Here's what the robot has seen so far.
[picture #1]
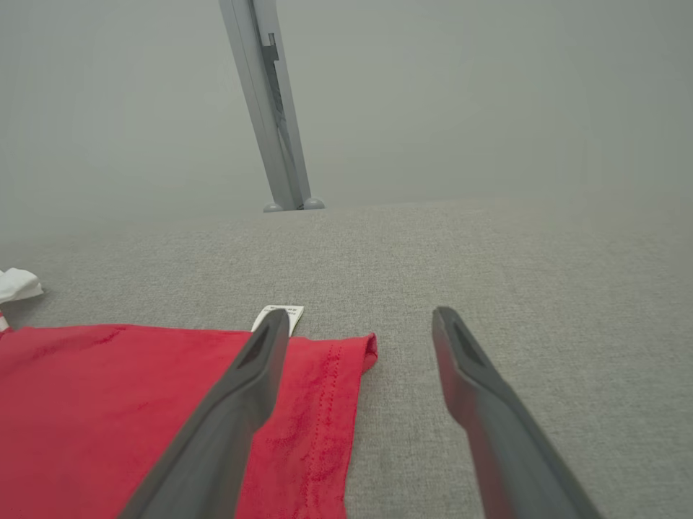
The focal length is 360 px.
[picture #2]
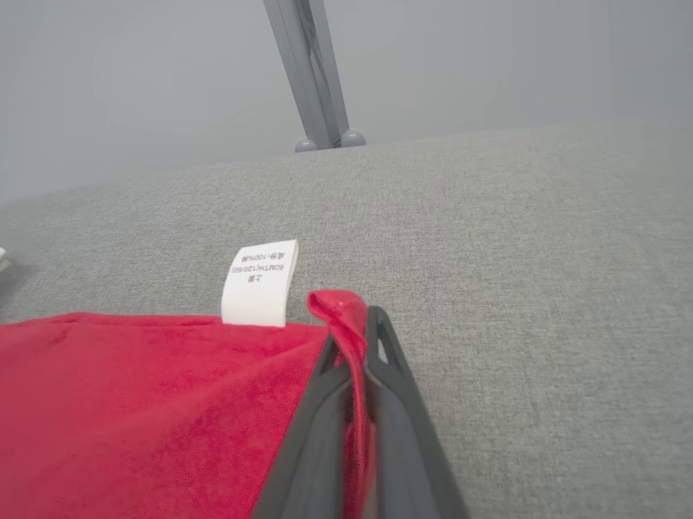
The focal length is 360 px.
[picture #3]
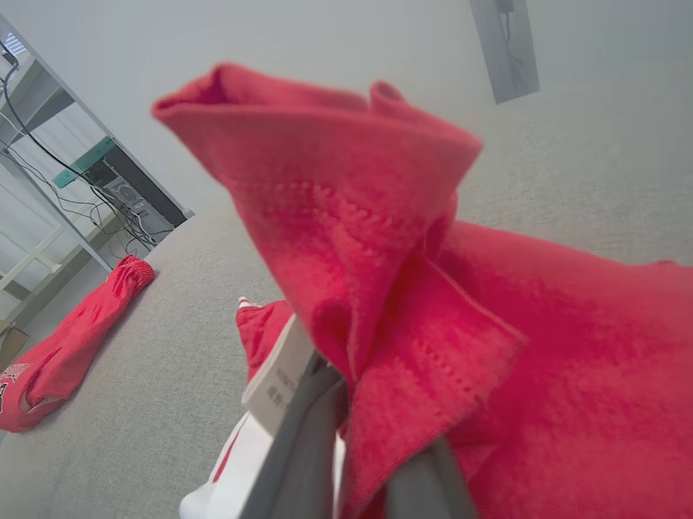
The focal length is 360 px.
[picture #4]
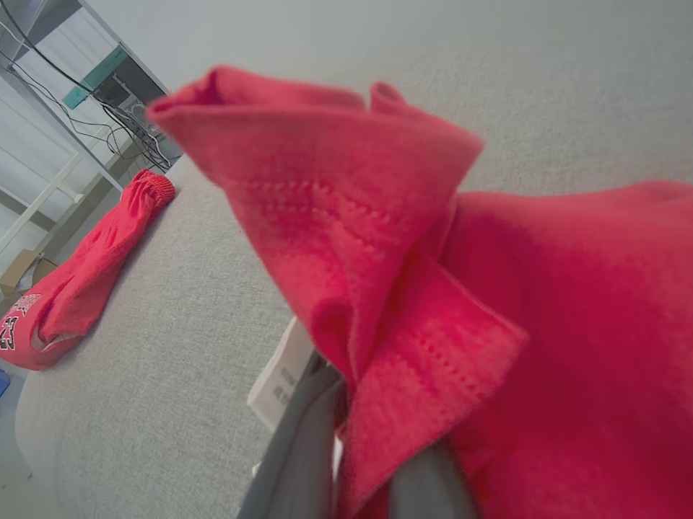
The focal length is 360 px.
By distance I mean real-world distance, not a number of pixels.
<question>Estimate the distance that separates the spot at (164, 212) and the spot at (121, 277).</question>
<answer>about 7.5 cm</answer>
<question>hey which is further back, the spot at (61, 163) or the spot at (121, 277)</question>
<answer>the spot at (61, 163)</answer>
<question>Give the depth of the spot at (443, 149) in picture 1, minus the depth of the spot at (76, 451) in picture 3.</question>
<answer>28.0 cm</answer>
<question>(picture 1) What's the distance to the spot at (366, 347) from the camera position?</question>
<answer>about 19.9 cm</answer>
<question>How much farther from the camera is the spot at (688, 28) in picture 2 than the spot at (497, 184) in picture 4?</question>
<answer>21.2 cm</answer>
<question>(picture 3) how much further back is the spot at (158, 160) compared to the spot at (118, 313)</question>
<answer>about 55.3 cm</answer>
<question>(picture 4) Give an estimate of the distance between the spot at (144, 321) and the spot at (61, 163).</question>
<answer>about 165.5 cm</answer>
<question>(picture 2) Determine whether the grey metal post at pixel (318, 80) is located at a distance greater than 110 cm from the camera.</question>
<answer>no</answer>
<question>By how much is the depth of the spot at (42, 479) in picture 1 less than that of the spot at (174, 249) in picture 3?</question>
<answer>31.0 cm</answer>
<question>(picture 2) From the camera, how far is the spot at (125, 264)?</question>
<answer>about 22.9 cm</answer>
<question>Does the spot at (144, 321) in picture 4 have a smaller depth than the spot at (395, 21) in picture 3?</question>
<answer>yes</answer>
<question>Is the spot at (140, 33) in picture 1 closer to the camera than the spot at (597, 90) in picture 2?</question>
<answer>no</answer>
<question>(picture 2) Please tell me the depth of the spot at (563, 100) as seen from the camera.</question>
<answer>about 45.5 cm</answer>
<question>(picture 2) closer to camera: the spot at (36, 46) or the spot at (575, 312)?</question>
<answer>the spot at (575, 312)</answer>
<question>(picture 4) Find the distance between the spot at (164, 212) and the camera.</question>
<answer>about 35.9 cm</answer>
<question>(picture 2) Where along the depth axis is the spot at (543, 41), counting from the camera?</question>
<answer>about 41.2 cm</answer>
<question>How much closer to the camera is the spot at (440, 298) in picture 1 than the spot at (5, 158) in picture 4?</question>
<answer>112.6 cm</answer>
